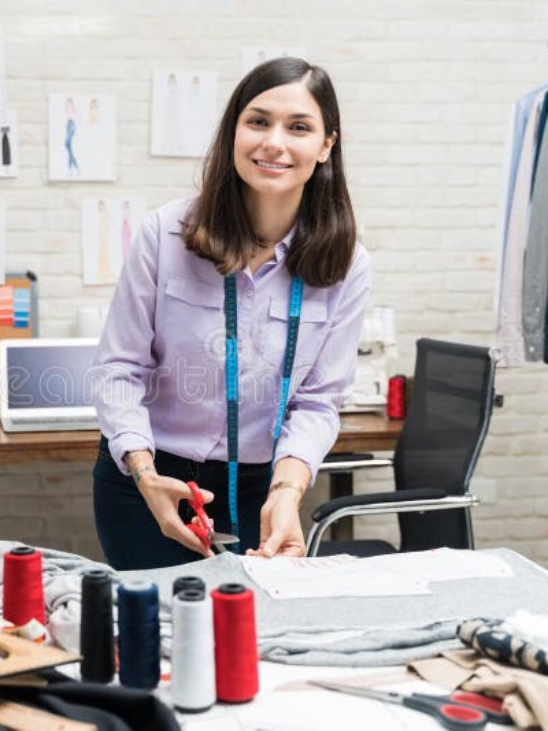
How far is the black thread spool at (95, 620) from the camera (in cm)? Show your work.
Opposite edges: (95, 570), (98, 683)
Physical size ≈ 13.8 cm
Size in the image = sqrt((98 - 95)^2 + (683 - 570)^2) = 113 px
Focal length ≈ 1020 px
Distance from the camera = focal length * physical size / size in the image = 1020 * 13.8 / 113 = 124.6 cm
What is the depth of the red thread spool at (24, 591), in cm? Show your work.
Opposite edges: (20, 546), (24, 625)
Physical size ≈ 10.7 cm
Size in the image = sqrt((24 - 20)^2 + (625 - 546)^2) = 79 px
Distance from the camera = focal length * physical size / size in the image = 1020 * 10.7 / 79 = 138.2 cm
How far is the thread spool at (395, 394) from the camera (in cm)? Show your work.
Opposite edges: (397, 374), (395, 420)
Physical size ≈ 15.0 cm
Size in the image = sqrt((397 - 395)^2 + (420 - 374)^2) = 46 px
Distance from the camera = focal length * physical size / size in the image = 1020 * 15.0 / 46 = 332.6 cm
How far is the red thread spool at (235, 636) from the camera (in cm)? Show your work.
Opposite edges: (232, 583), (238, 704)
Physical size ≈ 14.2 cm
Size in the image = sqrt((238 - 232)^2 + (704 - 583)^2) = 121 px
Distance from the camera = focal length * physical size / size in the image = 1020 * 14.2 / 121 = 119.7 cm
